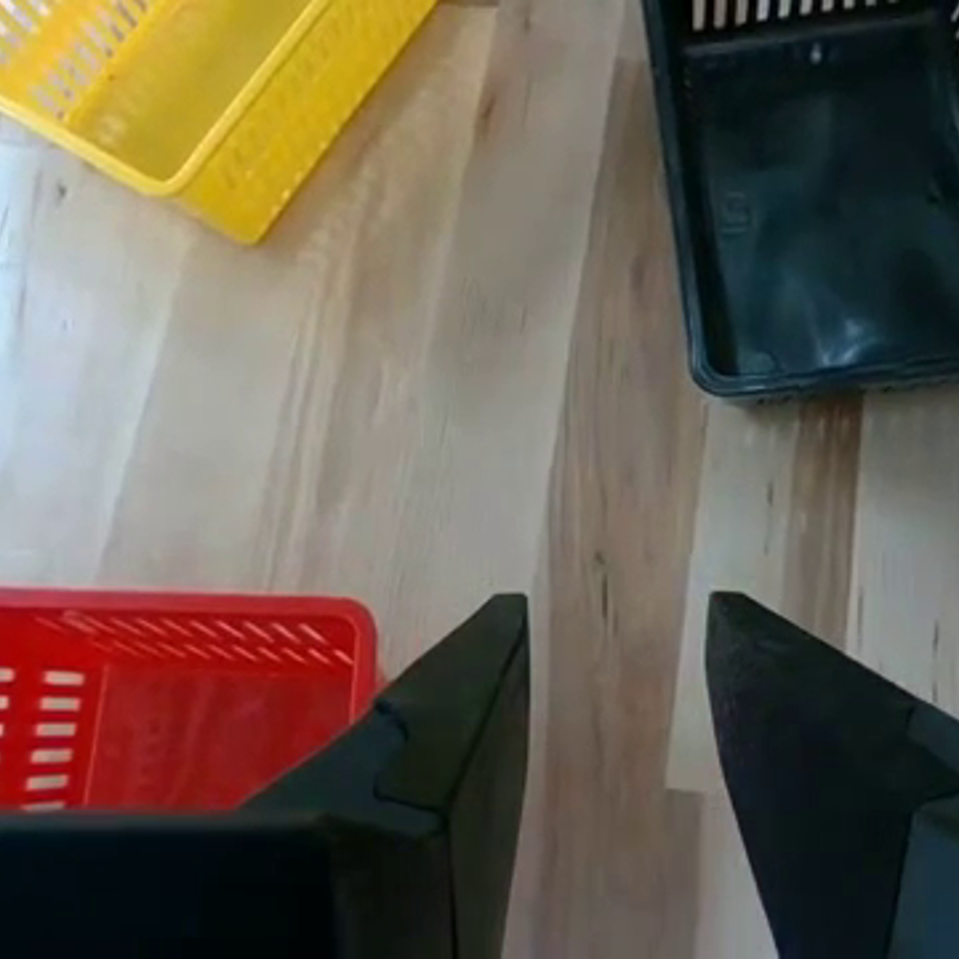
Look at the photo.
Which way should I slide the picture under the crop box to centre the black basket located at (x=920, y=230), right or left?
(1) right (2) left
-> 2
Left or right: which direction should I push the yellow basket located at (x=198, y=94) to widen its gap from the photo's centre line?
(1) left (2) right
-> 1
